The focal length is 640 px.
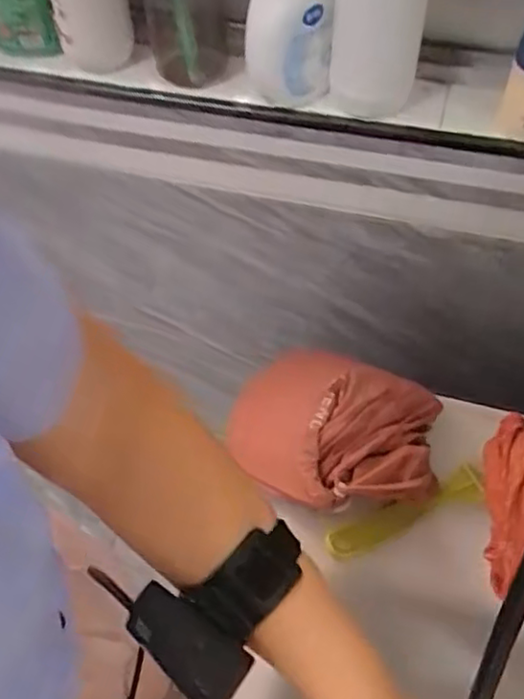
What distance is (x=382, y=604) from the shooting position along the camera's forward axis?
1.846 feet

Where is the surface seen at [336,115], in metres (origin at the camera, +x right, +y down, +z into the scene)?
(0.069, -0.217, 0.616)

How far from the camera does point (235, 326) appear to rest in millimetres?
933

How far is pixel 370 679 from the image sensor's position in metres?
0.336

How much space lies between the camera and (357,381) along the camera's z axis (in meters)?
0.586

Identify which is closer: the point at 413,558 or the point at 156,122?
the point at 413,558

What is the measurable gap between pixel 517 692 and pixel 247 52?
2.121 feet

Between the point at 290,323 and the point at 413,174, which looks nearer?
the point at 413,174

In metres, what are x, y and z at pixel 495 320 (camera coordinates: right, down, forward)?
(0.282, -0.033, 0.789)

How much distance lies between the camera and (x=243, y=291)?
0.862 m

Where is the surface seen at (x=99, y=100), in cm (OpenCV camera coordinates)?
(-16.6, -25.2, 66.3)

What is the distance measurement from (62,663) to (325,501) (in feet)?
0.837

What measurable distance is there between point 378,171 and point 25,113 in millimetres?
397

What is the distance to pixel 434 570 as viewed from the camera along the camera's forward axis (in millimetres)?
535

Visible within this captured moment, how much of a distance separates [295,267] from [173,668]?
555 millimetres

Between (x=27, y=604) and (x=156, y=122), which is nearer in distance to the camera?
(x=27, y=604)

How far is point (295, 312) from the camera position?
88.3cm

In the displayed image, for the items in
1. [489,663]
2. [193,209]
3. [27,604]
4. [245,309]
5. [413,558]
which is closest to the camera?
[489,663]

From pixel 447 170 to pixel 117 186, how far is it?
371 mm

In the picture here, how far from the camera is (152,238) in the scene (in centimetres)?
81.7

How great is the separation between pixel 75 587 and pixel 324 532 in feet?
0.694

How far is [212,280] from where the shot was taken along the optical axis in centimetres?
86.1

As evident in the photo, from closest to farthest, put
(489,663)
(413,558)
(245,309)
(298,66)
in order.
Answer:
(489,663) < (413,558) < (298,66) < (245,309)
